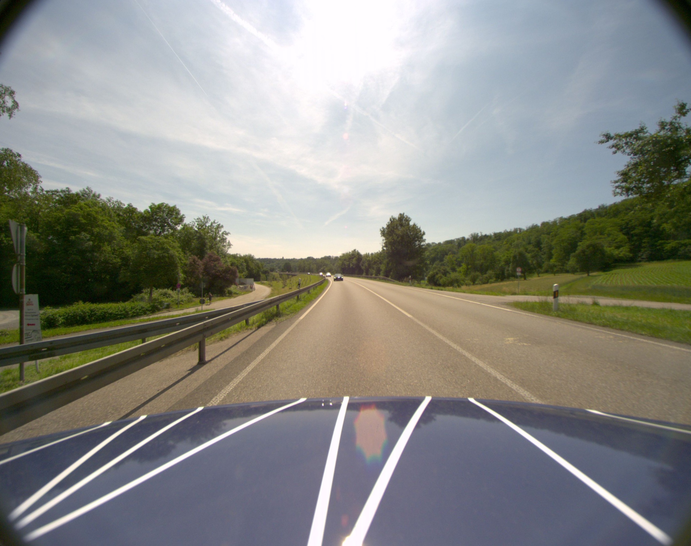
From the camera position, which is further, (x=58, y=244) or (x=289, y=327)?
(x=58, y=244)

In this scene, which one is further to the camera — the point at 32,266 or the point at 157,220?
the point at 157,220

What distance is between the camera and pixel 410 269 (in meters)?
34.7

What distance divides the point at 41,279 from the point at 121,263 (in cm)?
796

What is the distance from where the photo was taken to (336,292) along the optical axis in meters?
20.7

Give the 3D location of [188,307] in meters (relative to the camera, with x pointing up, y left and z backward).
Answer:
(-4.03, 19.98, -30.70)

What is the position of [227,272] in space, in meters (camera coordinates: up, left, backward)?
(0.72, 24.34, -49.62)

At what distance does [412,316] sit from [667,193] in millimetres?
13906

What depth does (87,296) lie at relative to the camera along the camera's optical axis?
112 ft

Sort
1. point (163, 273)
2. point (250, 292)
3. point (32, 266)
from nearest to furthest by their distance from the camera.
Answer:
point (163, 273)
point (32, 266)
point (250, 292)

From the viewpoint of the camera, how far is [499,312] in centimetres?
924

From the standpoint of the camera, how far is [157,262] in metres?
28.3

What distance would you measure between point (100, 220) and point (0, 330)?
21.6 metres

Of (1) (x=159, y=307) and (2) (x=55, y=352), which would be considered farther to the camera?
(1) (x=159, y=307)

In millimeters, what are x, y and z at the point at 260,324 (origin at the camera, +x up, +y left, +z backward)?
(-1540, 2763, -7750)

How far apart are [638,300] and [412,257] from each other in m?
23.0

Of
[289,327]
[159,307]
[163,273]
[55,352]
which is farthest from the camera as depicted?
[163,273]

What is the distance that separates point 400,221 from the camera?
125ft

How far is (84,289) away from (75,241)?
6.53 metres

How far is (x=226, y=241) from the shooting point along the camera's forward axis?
7148 cm

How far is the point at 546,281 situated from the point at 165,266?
8047cm

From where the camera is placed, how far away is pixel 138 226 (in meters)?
52.7

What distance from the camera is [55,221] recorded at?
35418 mm
